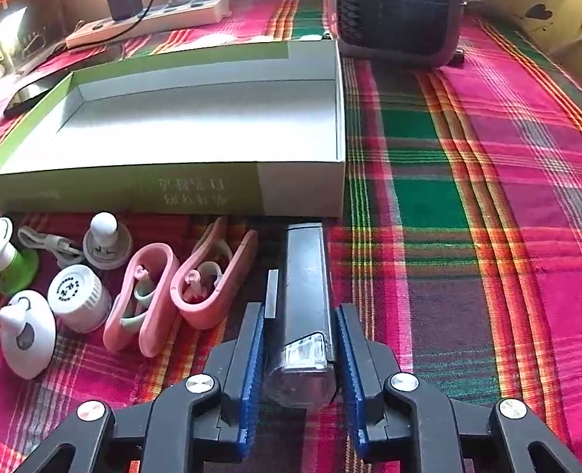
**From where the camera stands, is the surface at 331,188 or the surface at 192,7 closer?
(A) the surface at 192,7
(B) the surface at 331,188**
B

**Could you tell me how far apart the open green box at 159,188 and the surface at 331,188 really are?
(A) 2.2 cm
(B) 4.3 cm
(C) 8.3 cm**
C

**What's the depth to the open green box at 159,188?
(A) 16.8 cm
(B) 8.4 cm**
A

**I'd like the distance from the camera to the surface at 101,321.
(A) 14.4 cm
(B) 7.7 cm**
A

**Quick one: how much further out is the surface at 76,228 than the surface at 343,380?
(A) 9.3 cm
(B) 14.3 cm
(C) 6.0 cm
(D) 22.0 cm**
A

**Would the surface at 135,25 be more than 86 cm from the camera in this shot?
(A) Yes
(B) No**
B

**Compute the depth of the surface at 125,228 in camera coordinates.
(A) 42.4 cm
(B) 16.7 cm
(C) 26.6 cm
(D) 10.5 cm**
B

